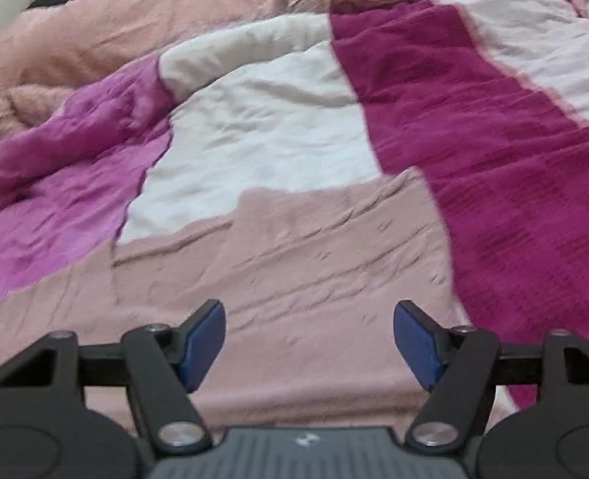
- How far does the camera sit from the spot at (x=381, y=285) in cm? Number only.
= 25.7
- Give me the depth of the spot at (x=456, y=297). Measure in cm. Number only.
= 24.5
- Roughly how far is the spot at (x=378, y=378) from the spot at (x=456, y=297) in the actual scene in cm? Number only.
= 7.7
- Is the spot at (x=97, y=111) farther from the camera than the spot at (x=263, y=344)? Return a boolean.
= True
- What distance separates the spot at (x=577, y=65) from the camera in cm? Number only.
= 36.7
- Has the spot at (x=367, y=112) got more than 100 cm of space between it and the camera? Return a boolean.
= False
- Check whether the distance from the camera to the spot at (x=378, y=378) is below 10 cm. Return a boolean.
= False
